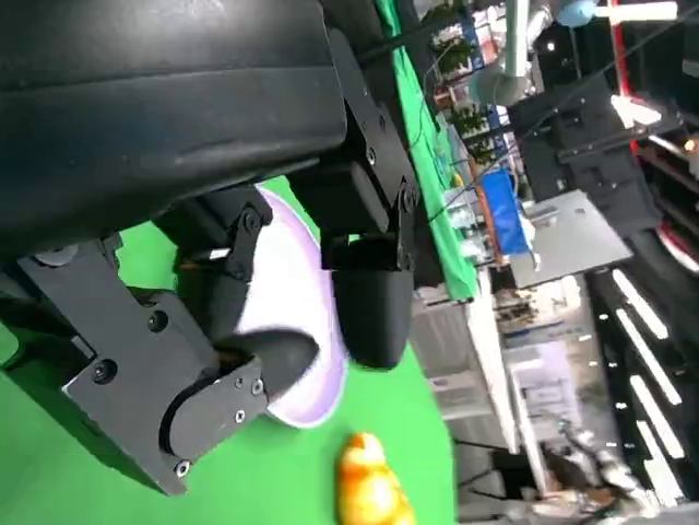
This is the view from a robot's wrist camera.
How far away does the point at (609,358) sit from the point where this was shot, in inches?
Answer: about 145.9 inches
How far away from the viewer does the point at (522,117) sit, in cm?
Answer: about 239.9 centimeters
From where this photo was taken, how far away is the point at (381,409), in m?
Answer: about 0.513 meters
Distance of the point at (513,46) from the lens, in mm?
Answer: about 1503 millimeters
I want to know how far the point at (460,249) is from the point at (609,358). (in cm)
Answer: about 329.5 centimeters
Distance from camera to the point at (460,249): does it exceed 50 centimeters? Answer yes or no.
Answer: yes
